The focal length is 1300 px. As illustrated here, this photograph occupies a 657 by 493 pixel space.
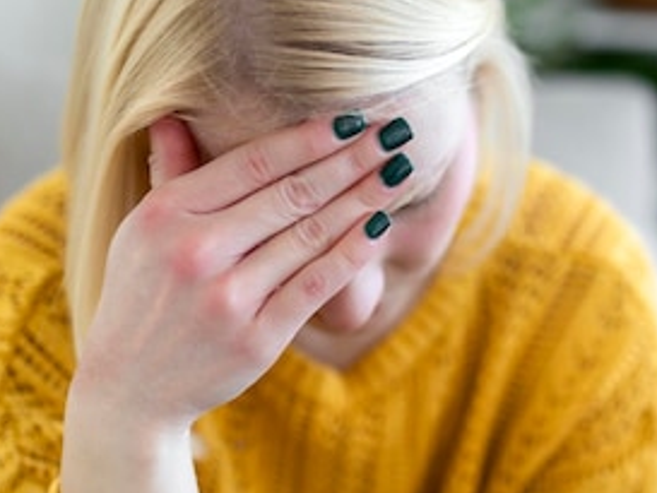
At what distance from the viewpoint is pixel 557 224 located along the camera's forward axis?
100 cm

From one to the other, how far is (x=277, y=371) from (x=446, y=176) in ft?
0.74

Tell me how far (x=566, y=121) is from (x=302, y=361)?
0.57m

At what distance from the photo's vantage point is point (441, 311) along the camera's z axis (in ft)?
3.21

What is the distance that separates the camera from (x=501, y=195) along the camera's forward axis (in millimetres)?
949

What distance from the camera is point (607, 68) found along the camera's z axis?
7.63 feet

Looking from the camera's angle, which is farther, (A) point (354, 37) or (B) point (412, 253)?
(B) point (412, 253)

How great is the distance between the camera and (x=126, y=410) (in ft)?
2.45

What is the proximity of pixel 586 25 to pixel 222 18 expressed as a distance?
5.24 feet

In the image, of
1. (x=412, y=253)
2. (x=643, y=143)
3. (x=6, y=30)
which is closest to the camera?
(x=412, y=253)

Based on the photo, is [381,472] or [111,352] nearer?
[111,352]

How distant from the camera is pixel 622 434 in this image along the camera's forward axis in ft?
3.10

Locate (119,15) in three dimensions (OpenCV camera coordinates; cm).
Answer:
(-12, -13, 76)

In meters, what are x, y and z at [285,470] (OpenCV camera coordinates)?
(-0.03, 0.17, 0.98)

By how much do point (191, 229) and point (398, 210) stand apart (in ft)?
0.48

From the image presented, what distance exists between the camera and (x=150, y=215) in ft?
2.39

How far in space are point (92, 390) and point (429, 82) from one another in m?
0.26

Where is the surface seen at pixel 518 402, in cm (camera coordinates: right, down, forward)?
(15, 12, 100)

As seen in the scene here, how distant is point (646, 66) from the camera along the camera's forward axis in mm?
2352

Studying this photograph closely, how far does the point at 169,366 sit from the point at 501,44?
12.8 inches

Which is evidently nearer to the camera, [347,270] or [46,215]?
[347,270]

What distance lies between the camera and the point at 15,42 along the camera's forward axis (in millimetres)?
2203

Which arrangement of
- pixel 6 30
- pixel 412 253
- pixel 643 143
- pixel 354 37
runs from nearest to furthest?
pixel 354 37, pixel 412 253, pixel 643 143, pixel 6 30
